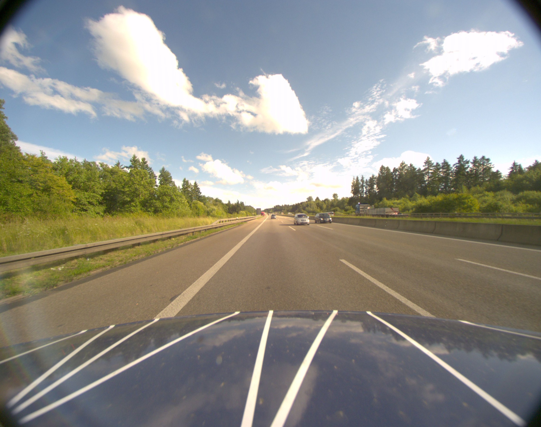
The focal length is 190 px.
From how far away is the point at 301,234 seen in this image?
15091 mm

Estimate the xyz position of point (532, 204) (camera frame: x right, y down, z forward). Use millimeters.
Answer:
(72963, -3001, 53051)

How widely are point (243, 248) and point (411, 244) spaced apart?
27.3 ft

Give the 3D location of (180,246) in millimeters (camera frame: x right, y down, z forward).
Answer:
(-5063, 1703, 10579)

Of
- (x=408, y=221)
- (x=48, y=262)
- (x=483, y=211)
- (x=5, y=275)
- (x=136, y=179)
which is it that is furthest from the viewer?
(x=136, y=179)

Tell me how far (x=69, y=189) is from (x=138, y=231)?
37796 millimetres

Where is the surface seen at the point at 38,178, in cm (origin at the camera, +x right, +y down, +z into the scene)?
(-3863, -623, 3155)

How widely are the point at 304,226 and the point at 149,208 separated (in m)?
53.2

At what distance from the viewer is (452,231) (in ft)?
36.8

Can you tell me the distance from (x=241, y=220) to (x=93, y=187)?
44334mm

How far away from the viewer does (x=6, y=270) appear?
404 centimetres

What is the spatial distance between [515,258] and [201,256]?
36.7 ft

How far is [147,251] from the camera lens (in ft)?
27.6

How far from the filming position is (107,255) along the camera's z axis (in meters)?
6.88

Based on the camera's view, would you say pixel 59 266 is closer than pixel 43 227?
Yes

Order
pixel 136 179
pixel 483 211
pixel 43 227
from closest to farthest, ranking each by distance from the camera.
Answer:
1. pixel 43 227
2. pixel 483 211
3. pixel 136 179

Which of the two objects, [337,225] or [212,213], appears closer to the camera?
[337,225]

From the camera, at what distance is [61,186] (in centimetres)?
3686

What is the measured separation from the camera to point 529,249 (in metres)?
7.43

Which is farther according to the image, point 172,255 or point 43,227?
point 43,227

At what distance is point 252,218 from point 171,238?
38.2m

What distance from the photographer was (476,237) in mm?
9798

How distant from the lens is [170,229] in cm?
1753
